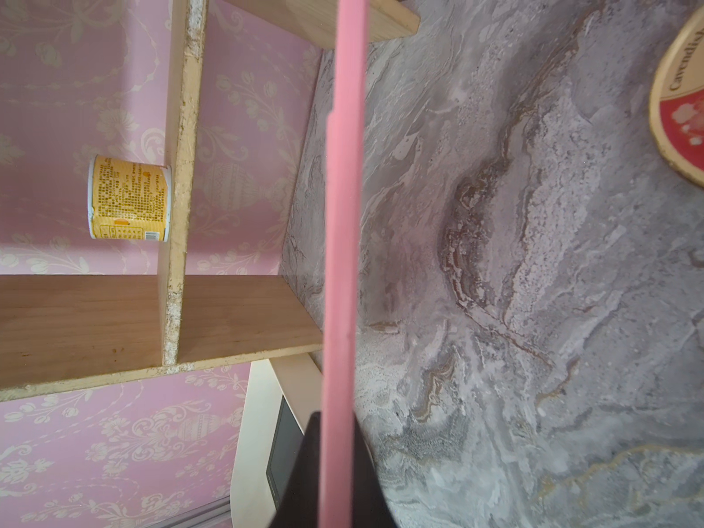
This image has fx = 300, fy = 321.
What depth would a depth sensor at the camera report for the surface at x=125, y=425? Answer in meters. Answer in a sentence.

Seen from the camera, the surface at x=125, y=425 lies at a depth of 0.600 m.

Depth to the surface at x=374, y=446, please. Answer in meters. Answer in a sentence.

Looking through the camera, the surface at x=374, y=446 is about 0.355 m away.

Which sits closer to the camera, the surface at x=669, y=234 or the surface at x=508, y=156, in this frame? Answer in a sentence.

Looking at the surface at x=669, y=234 and the surface at x=508, y=156, the camera sits closer to the surface at x=669, y=234.

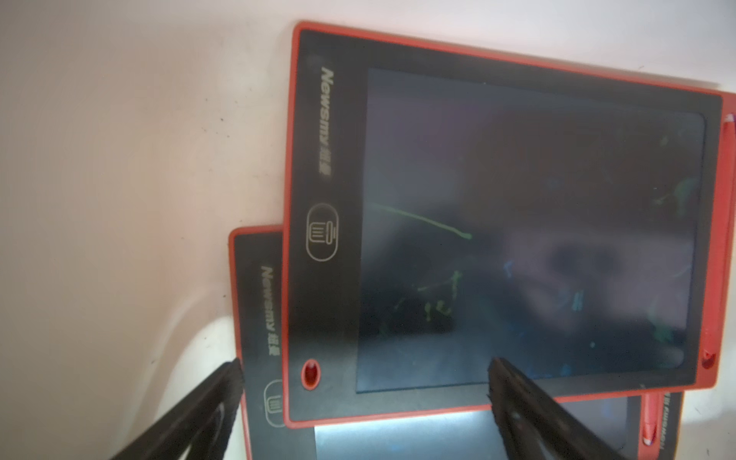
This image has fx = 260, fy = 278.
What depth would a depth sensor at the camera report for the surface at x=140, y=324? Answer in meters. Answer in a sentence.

Seen from the camera, the surface at x=140, y=324 lies at a depth of 0.111 m.

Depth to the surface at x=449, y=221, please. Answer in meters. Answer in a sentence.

Looking through the camera, the surface at x=449, y=221 is about 0.115 m away.

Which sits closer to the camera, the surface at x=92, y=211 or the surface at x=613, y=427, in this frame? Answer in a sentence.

Looking at the surface at x=92, y=211 and the surface at x=613, y=427, the camera sits closer to the surface at x=92, y=211.

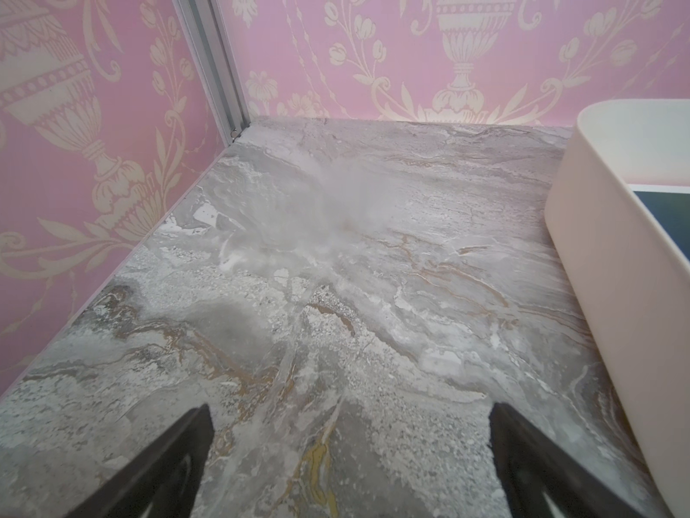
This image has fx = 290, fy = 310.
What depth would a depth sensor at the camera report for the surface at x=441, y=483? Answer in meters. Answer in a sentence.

Seen from the camera, the surface at x=441, y=483 lies at a depth of 0.133 m.

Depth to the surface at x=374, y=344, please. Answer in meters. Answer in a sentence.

Looking through the camera, the surface at x=374, y=344 is about 0.177 m away.

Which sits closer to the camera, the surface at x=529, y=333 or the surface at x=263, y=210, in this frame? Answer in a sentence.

Looking at the surface at x=529, y=333 and the surface at x=263, y=210, the camera sits closer to the surface at x=529, y=333.

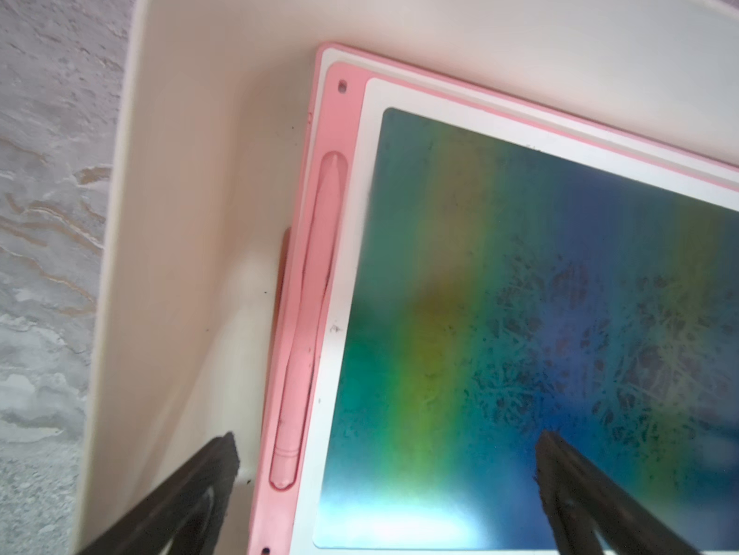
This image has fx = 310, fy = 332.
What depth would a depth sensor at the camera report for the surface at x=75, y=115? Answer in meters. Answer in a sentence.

Seen from the camera, the surface at x=75, y=115 lies at a depth of 0.130 m.

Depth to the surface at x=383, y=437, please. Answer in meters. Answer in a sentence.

Looking through the camera, the surface at x=383, y=437 is about 0.130 m away.

